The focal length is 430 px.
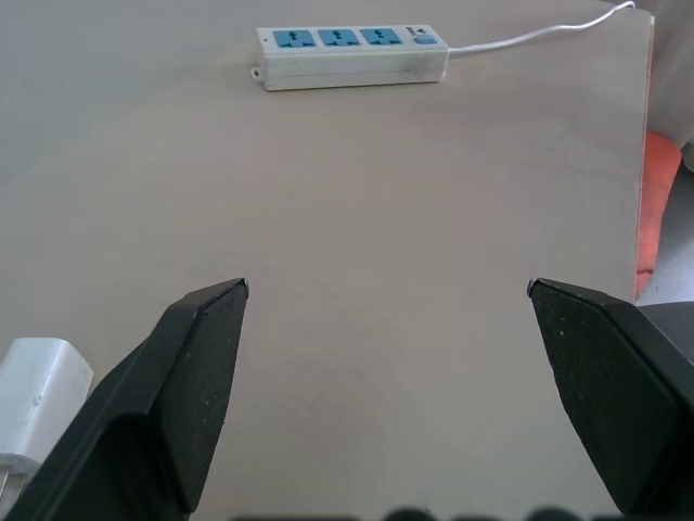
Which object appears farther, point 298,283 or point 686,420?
point 298,283

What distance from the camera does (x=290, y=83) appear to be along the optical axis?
1.220 feet

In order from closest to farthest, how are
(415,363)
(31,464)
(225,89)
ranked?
(31,464), (415,363), (225,89)

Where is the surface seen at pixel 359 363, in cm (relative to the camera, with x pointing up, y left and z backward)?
(-5.1, -0.6, -21.4)

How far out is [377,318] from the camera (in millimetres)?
235

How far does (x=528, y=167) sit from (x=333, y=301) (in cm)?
21.7

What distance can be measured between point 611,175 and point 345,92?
0.244m

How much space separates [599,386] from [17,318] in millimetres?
251

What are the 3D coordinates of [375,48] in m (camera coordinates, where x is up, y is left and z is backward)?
(0.190, -0.025, -0.378)

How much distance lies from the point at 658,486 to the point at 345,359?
160 mm

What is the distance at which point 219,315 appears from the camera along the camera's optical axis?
0.273ft

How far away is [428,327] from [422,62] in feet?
0.907

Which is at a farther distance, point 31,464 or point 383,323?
point 383,323

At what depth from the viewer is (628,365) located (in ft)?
0.221

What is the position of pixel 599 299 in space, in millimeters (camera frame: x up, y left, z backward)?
(-7, -48, -80)

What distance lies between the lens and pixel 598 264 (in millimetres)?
290

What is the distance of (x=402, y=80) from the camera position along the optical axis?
0.405 m

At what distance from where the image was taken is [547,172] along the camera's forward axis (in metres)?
0.350

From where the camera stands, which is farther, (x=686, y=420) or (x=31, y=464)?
(x=31, y=464)

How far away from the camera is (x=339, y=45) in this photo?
37.3cm

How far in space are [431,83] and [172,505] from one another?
431 mm

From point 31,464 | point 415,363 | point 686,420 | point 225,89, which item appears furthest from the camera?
point 225,89

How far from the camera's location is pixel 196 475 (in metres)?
0.070
